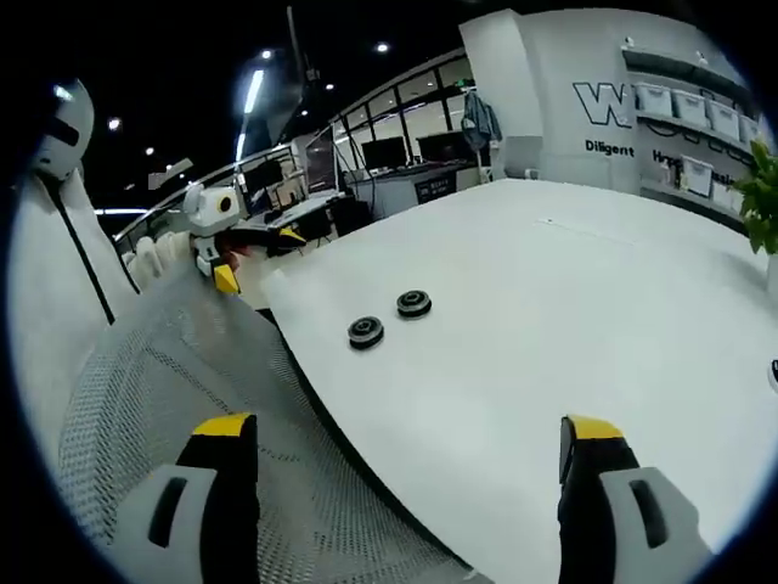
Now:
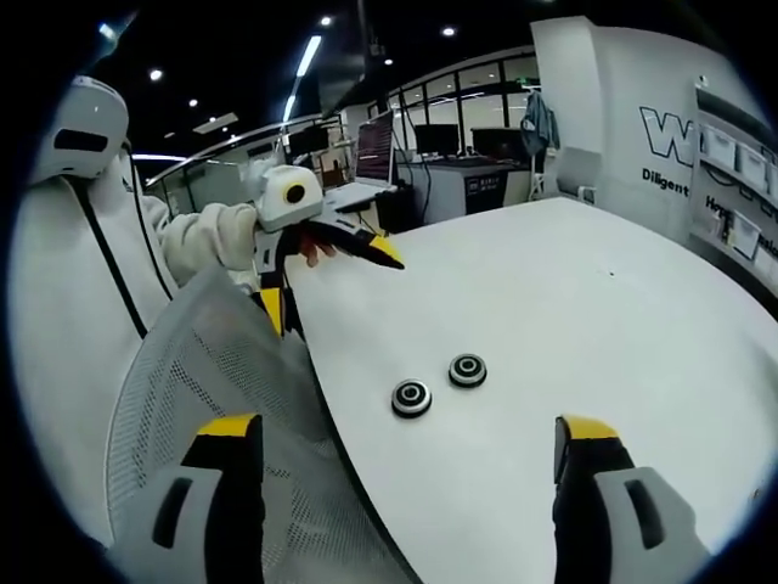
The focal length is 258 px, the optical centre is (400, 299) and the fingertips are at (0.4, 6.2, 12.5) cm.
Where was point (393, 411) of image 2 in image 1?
[349, 344]
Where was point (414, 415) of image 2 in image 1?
[368, 344]
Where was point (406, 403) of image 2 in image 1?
[360, 333]
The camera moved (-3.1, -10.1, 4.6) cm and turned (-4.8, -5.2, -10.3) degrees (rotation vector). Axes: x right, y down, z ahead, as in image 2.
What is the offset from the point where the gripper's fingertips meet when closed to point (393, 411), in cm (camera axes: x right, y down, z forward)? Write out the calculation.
In image 1: (349, 344)
Lens distortion: small
Without the rotation = (349, 344) rotated by (4.8, 5.2, 10.3) degrees = (368, 314)
Parallax in y = 314 - 411 = -97 px
Pixels from centre = 314 - 299 = 15 px
Depth = (focal length * move down - pixels from centre * move ahead) / parallax = (258 * (-10.1) - 15 * 4.6) / (-97) = (-2605.8 - 69) / (-97) = -2674.8 / (-97) = 27.6 cm
Right of the camera: about -0.8 cm
Down from the camera: about 13.0 cm
From the fingertips = (right, down, depth) - fingertips = (-0.8, 13.0, 27.6) - (0.4, 6.2, 12.5) = (-1.2, 6.8, 15.1) cm
Between the fingers? no
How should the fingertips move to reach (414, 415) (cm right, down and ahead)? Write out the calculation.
In image 1: (368, 344)
Lens distortion: too large to triangulate
Estimated depth: about 25.2 cm
Right of the camera: about 1.6 cm
Down from the camera: about 12.3 cm
From the fingertips = (right, down, depth) - fingertips = (1.6, 12.3, 25.2) - (0.4, 6.2, 12.5) = (1.2, 6.1, 12.7) cm
Between the fingers? no
